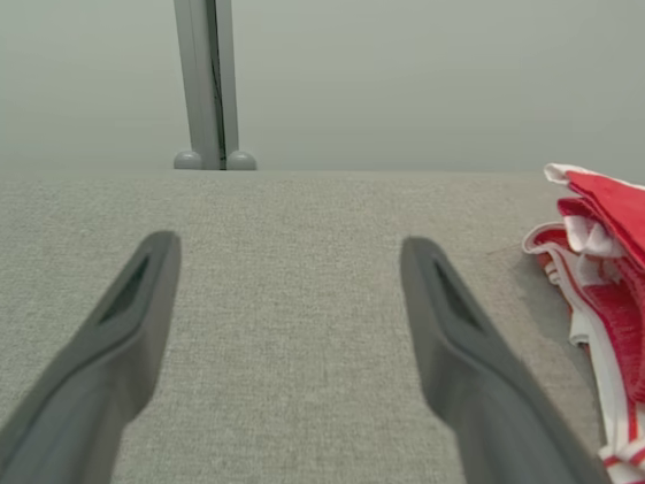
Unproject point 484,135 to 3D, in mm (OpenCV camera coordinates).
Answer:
(207, -138, 730)

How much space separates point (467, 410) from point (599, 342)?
216mm

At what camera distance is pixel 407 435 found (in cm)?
23.7

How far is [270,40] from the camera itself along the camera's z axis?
66.4 centimetres

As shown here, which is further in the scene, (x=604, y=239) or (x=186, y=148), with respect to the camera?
(x=186, y=148)

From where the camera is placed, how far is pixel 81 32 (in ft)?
2.154

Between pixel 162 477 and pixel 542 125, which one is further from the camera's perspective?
pixel 542 125

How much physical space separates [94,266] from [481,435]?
0.290m

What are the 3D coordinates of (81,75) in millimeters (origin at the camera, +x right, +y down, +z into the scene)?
(-303, -210, 686)

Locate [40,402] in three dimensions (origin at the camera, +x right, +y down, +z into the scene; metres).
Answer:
(-0.036, 0.020, 0.070)

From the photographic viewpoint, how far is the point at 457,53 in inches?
26.43

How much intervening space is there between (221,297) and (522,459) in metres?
0.245

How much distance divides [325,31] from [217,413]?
529 mm

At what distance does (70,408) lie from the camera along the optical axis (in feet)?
0.228

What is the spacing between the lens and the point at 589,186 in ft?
0.889

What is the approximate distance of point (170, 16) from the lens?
2.127 ft

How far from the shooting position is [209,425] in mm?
234

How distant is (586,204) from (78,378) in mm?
248

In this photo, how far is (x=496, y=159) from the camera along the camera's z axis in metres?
0.742

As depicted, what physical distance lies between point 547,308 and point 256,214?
19.0 centimetres

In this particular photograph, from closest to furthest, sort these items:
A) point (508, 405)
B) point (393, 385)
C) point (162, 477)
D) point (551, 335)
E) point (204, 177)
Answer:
1. point (508, 405)
2. point (162, 477)
3. point (393, 385)
4. point (551, 335)
5. point (204, 177)

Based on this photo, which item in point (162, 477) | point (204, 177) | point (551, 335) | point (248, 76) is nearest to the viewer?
point (162, 477)

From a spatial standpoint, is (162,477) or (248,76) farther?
(248,76)
